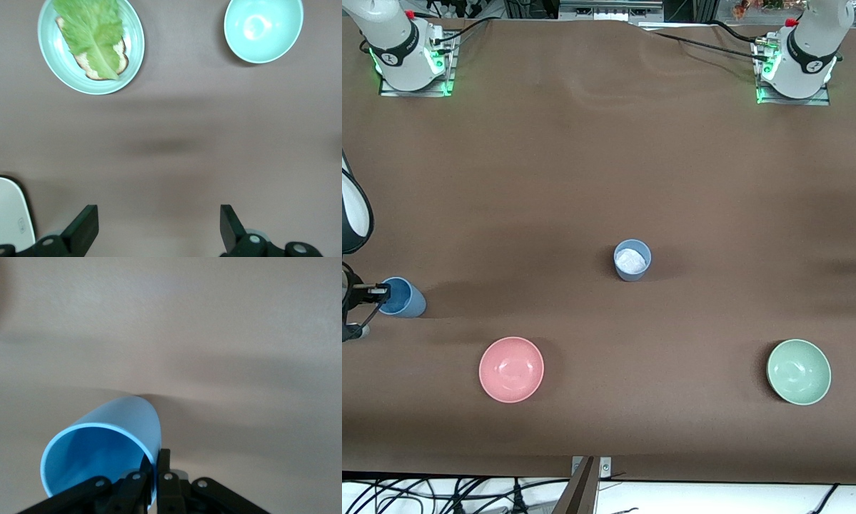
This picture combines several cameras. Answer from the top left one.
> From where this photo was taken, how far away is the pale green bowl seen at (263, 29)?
~0.398 metres
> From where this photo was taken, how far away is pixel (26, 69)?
~0.430 metres
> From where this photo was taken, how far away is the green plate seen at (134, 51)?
~0.414 metres
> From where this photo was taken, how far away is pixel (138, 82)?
~0.440 metres
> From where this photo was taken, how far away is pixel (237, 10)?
~0.380 metres
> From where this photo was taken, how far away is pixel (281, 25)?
~0.386 metres
